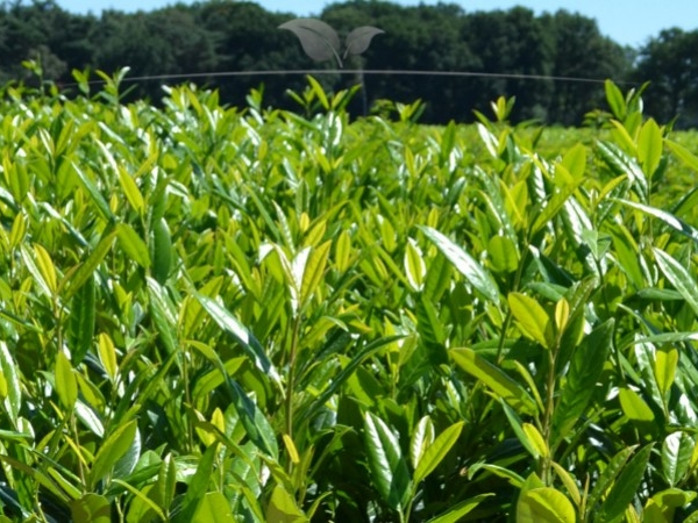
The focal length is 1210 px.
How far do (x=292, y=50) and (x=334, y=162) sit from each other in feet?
72.8

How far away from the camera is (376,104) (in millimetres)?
7207

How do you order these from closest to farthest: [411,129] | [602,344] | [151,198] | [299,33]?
[602,344] → [151,198] → [299,33] → [411,129]

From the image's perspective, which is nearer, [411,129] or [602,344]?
[602,344]

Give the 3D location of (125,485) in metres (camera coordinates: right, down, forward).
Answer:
(-0.23, 0.23, 1.25)

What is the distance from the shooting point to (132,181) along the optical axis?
7.05 feet

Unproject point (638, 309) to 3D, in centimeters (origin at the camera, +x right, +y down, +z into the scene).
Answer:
(44, 7, 186)

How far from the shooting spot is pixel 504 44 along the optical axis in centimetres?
4270

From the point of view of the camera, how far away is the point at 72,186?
119 inches

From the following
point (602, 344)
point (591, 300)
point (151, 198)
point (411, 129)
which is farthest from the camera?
point (411, 129)

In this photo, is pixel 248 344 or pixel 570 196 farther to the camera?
pixel 570 196

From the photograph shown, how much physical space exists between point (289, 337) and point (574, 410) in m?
0.53

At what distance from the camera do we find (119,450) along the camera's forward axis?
128 centimetres

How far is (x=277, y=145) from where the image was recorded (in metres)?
4.30

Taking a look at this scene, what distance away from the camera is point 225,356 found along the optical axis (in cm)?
178

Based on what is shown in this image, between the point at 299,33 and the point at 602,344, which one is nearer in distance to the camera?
the point at 602,344

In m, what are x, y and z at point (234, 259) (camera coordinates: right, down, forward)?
(-0.18, 0.00, 1.89)

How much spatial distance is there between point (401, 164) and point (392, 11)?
20990 millimetres

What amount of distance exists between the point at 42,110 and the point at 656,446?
511cm

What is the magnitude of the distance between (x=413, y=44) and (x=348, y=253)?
31204 millimetres

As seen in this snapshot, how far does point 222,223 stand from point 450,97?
38147 mm

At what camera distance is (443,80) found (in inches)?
1504

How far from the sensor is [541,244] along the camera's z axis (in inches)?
80.2
